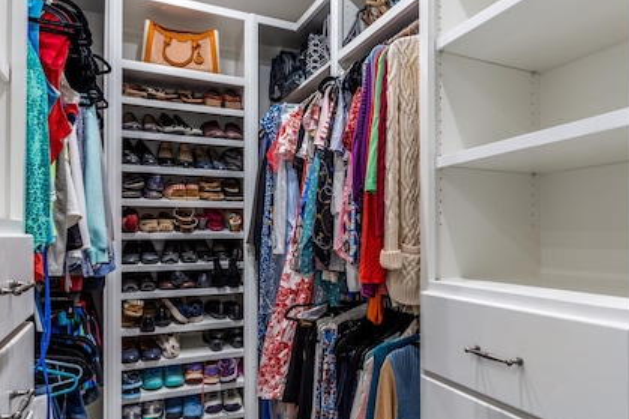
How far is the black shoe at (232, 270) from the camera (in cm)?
238.9
